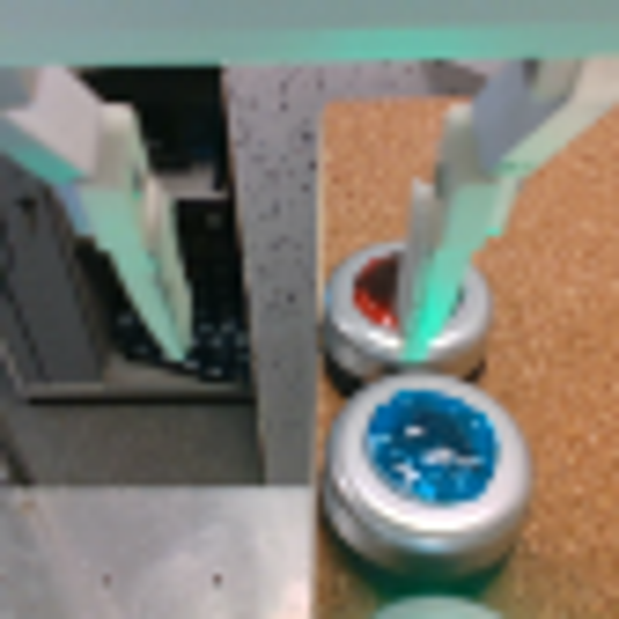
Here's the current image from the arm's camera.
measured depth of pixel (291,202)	1.21 m
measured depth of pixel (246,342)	1.88 m
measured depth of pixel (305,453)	1.65 m
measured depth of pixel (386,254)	0.32 m
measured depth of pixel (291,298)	1.35 m
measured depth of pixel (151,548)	0.74 m
